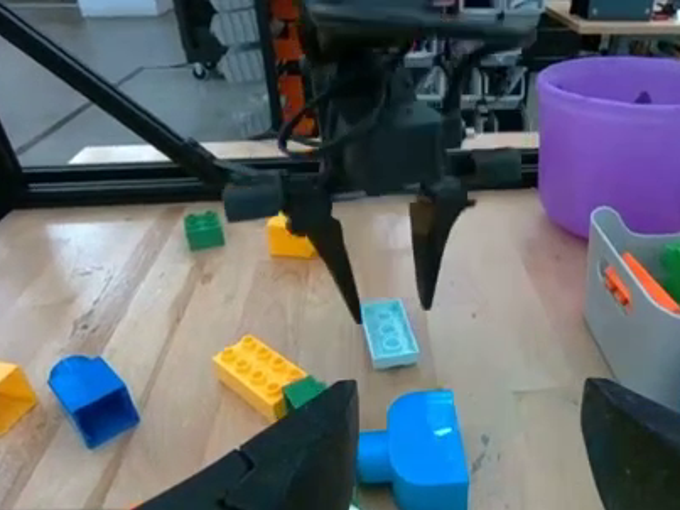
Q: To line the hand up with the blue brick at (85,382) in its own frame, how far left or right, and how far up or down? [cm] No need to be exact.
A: Left by 20 cm; down by 10 cm
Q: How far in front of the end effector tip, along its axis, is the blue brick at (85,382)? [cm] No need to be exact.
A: 19 cm
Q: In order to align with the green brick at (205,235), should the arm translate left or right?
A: Left
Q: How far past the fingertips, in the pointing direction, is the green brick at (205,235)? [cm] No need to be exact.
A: 39 cm
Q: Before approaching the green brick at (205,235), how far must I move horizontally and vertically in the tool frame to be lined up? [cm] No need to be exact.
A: Left by 20 cm; down by 6 cm
